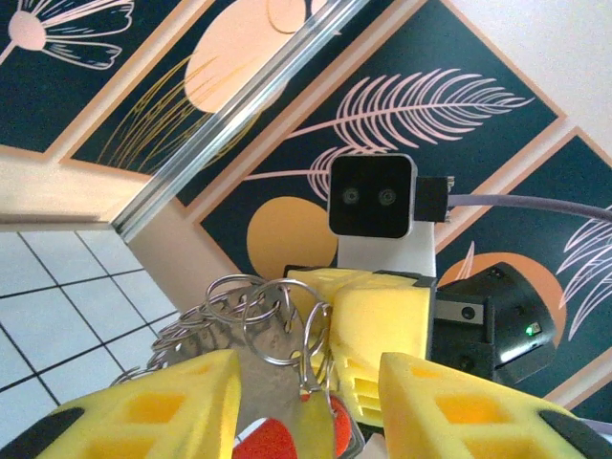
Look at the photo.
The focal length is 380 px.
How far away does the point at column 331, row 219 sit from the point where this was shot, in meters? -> Maybe 0.193 m.
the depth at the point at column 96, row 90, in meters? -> Close to 0.464 m.
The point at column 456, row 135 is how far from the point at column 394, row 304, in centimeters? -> Around 64.0 cm.
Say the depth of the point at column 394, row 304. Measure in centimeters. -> It's roughly 11.1 cm from the lens.
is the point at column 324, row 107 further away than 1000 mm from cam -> no
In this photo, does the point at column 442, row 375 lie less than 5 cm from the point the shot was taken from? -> no
